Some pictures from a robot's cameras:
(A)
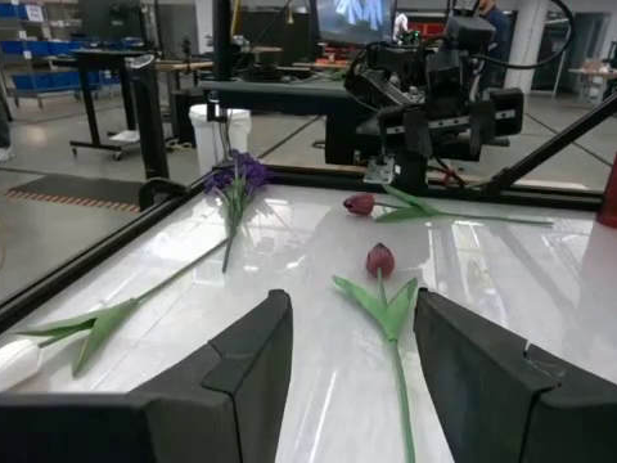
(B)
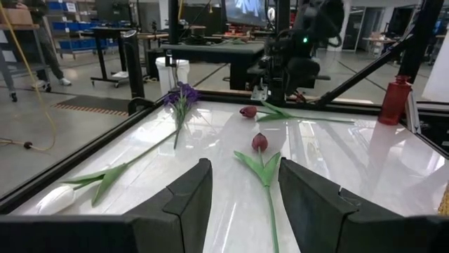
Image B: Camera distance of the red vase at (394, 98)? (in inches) 25 inches or so.
